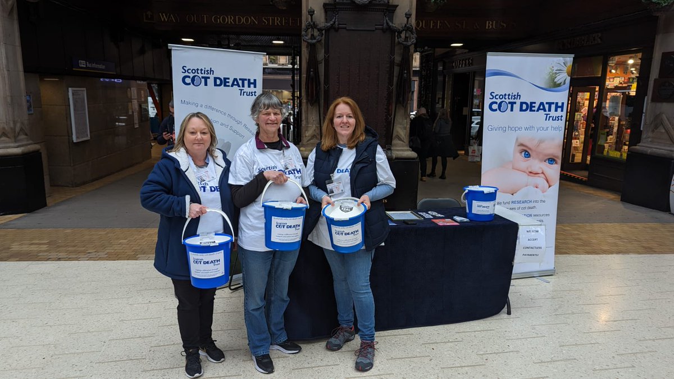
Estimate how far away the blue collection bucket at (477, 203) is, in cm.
351.2
